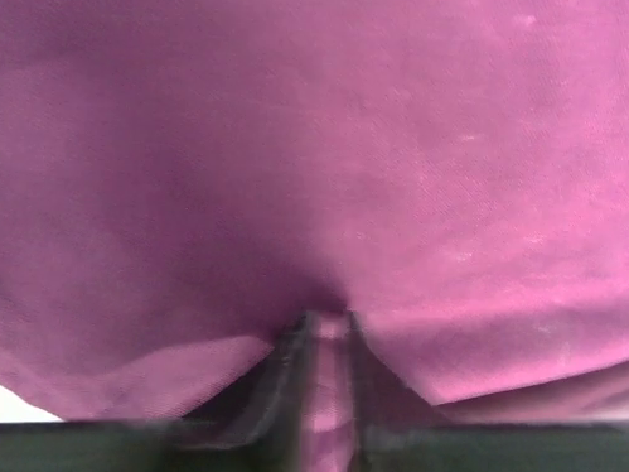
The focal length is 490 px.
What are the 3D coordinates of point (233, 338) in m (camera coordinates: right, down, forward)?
(-0.023, 0.029, 0.141)

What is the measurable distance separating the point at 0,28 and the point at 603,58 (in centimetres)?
11.5

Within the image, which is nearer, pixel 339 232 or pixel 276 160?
pixel 276 160

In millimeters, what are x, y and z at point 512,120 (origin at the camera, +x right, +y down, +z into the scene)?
(47, -27, 112)

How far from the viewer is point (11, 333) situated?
11.1 cm

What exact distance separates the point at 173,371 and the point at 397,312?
7.0 centimetres

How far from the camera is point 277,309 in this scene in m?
0.140

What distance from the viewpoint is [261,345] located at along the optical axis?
0.478 ft

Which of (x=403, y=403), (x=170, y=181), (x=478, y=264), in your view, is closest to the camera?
(x=403, y=403)

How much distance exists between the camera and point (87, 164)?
0.092 m

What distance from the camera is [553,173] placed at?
0.129m

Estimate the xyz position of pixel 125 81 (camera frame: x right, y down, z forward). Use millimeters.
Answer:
(-31, -25, 83)

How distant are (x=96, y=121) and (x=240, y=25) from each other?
0.030m

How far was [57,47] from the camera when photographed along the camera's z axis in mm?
77

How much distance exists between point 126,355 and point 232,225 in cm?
4.8

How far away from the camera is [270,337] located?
0.146 meters

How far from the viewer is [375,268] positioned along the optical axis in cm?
13.9

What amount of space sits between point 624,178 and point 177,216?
0.126 meters

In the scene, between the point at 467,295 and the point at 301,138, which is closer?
the point at 301,138

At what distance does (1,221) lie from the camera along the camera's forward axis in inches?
3.72

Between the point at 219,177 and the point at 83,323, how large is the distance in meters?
0.049

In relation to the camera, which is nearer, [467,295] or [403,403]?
[403,403]

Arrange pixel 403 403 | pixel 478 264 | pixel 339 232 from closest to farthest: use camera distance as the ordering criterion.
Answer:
pixel 403 403 < pixel 339 232 < pixel 478 264
